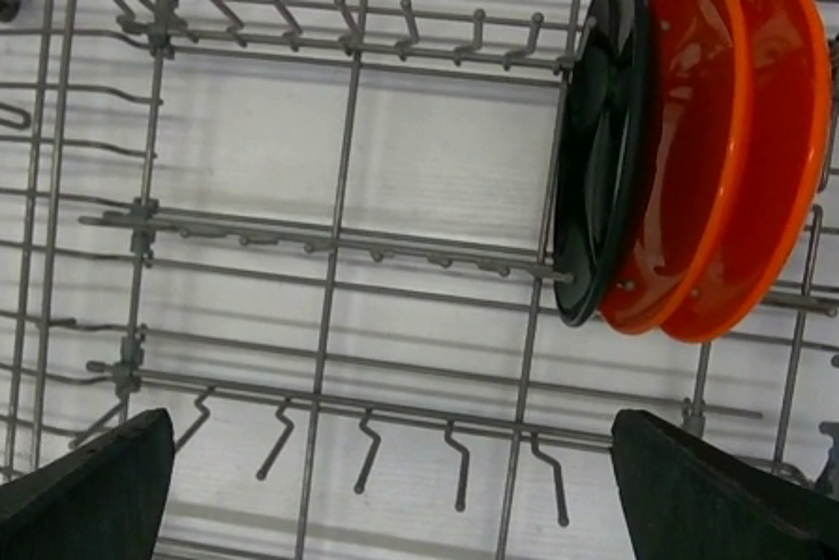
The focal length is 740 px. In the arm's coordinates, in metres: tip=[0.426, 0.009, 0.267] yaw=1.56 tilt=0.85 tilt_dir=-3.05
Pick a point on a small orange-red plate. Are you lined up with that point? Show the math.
Small orange-red plate: pixel (791, 111)
Going straight down, the gripper lands at: (447, 356)
Error right in the picture ≈ 0.120 m
Error up in the picture ≈ 0.087 m
Picture right, in the arm's axes = (cos(yaw), sin(yaw)) = (cos(1.56), sin(1.56)) = (0.011, 1.000)
Picture up, in the arm's axes = (-sin(yaw), cos(yaw)) = (-1.000, 0.011)
Move = error right * picture right + error up * picture up = 0.120 * (0.011, 1.000) + 0.087 * (-1.000, 0.011) = (-0.086, 0.121) m
New position = tip + move = (0.426, 0.009) + (-0.086, 0.121) = (0.340, 0.130) m
Length of the move = sqrt((-0.086)^2 + 0.121^2) = 0.148 m
Lined up (within 0.02 m)? 0.148 >= 0.02, so no
